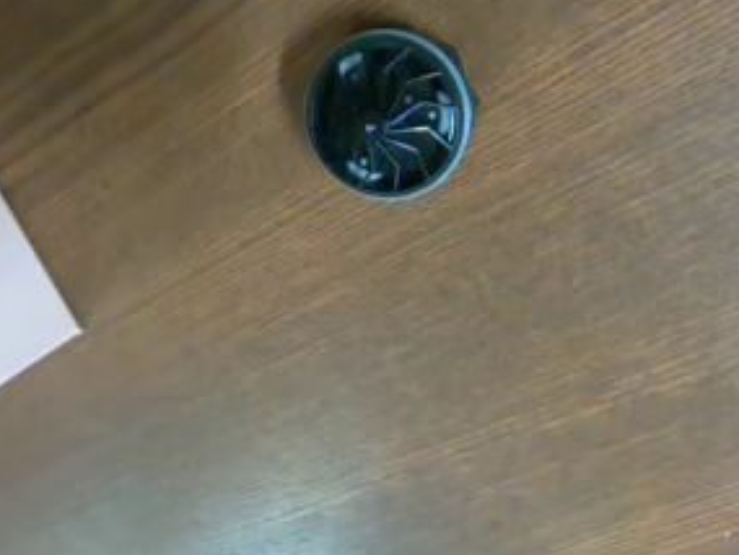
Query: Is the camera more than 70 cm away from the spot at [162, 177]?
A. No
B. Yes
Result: A
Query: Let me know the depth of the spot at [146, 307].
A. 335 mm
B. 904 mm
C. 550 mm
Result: A
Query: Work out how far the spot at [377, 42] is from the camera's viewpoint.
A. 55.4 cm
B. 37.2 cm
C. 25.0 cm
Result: C
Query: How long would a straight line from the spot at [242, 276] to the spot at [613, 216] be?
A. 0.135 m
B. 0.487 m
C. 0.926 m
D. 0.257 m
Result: A
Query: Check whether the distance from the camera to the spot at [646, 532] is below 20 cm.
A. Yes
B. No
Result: B
